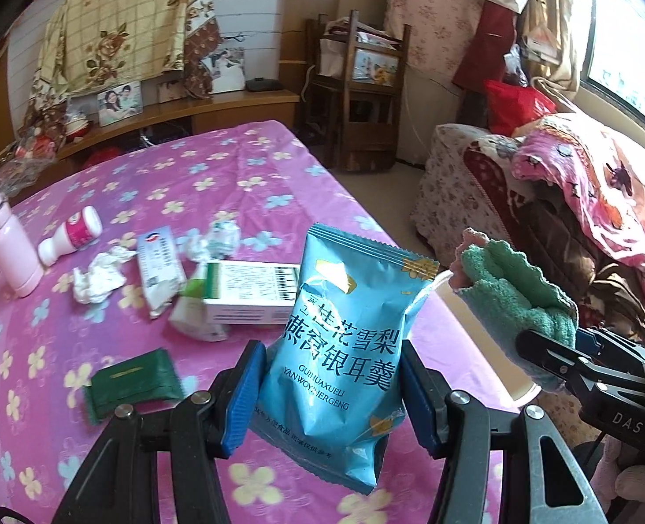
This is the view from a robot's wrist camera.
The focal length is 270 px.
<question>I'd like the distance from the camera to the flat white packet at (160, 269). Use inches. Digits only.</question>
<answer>9.6</answer>
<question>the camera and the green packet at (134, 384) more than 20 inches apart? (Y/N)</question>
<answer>N.</answer>
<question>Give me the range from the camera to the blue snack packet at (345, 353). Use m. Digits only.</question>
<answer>0.102</answer>
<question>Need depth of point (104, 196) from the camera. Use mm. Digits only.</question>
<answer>378</answer>
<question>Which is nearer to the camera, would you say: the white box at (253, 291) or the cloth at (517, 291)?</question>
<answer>cloth</answer>
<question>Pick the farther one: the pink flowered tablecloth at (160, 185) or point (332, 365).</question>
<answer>pink flowered tablecloth at (160, 185)</answer>
